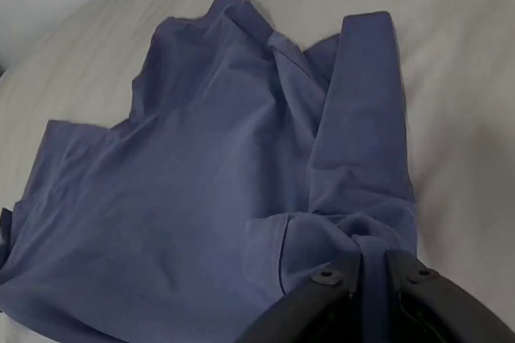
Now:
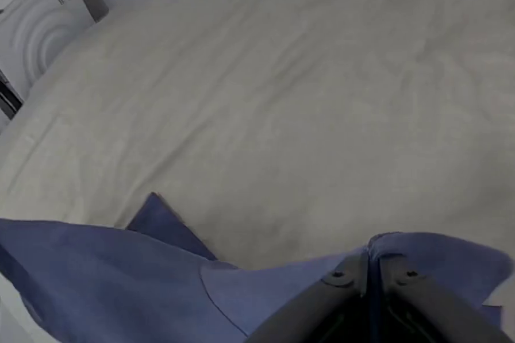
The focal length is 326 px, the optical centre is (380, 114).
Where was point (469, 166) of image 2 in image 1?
[344, 14]
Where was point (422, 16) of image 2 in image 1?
out of view
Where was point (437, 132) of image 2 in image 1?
[300, 0]
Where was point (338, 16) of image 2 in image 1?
out of view
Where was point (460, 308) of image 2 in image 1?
on the gripper
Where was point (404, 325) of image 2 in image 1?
on the gripper
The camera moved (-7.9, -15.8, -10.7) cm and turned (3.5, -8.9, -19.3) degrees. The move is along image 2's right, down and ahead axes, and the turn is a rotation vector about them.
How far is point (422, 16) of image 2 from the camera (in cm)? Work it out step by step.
Match in image 1: out of view, so can't triangulate
Depth by eye ~ 72.9 cm
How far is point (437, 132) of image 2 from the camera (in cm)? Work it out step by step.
Match in image 1: (300, 0)
Lens distortion: too large to triangulate
Depth by eye ~ 49.8 cm
